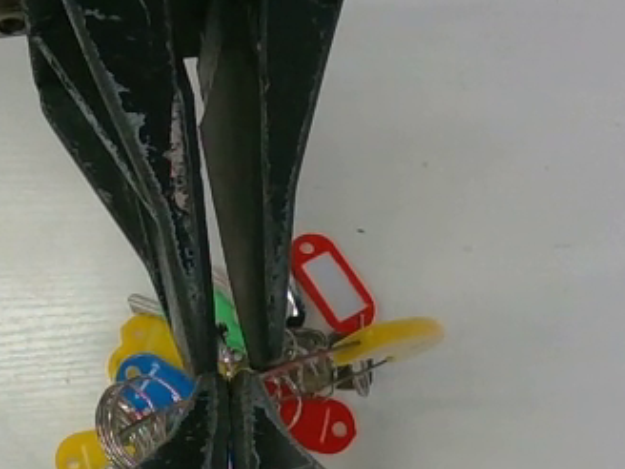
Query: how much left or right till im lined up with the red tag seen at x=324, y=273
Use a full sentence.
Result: Measured sideways from the fingers, the position of the red tag seen at x=324, y=273 is 37 mm to the right.
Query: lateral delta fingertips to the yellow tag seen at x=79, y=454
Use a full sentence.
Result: Taken left-right from the claw, the yellow tag seen at x=79, y=454 is located 59 mm to the left.
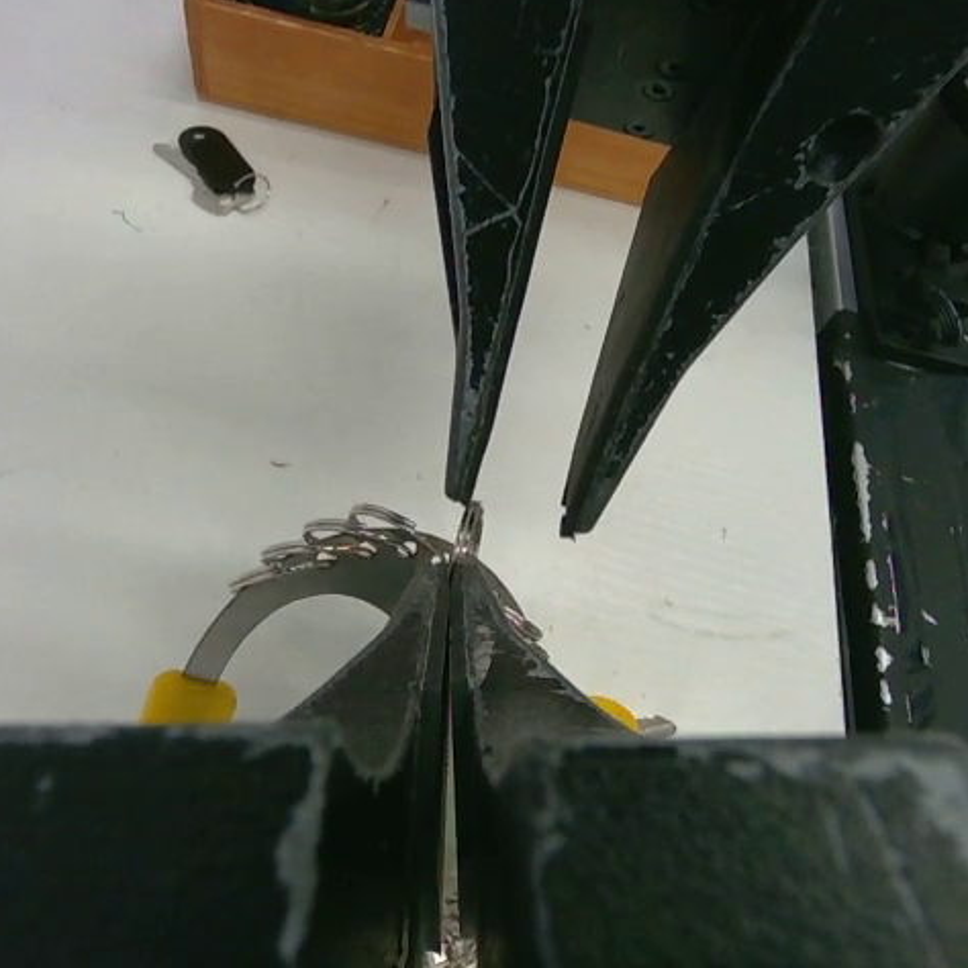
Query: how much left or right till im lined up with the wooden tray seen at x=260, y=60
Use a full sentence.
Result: Measured sideways from the fingers, the position of the wooden tray is 86 mm to the left.
